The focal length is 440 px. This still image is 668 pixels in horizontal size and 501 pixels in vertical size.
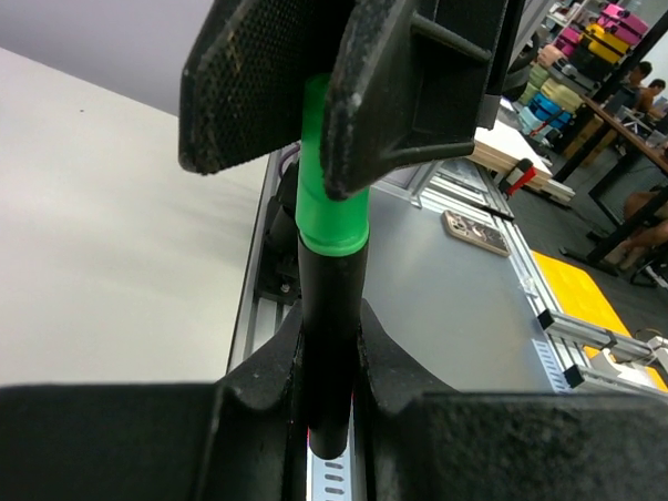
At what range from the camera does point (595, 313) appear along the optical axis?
1.82 m

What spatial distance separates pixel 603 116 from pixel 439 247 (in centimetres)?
340.4

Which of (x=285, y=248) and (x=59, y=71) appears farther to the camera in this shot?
(x=59, y=71)

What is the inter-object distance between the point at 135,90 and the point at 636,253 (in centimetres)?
402.0

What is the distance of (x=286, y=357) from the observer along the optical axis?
0.307ft

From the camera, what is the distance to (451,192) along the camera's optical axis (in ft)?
3.20

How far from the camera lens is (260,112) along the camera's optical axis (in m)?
0.06

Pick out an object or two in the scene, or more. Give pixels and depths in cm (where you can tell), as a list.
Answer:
- black pen (329, 308): 10.5 cm
- green cap (331, 205)

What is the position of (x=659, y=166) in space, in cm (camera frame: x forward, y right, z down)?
(281.9, 214.2, -55.0)

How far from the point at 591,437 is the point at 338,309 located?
0.08 m

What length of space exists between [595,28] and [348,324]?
519.2 centimetres

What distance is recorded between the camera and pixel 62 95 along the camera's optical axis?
62.2 cm

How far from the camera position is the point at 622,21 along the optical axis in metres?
3.98

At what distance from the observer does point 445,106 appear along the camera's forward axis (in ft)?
0.36

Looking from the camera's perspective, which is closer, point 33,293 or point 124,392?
point 124,392

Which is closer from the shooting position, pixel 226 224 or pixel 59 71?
pixel 226 224

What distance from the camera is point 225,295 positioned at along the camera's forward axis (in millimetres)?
493

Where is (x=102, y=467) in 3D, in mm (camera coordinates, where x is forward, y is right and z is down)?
(31, -17, 16)
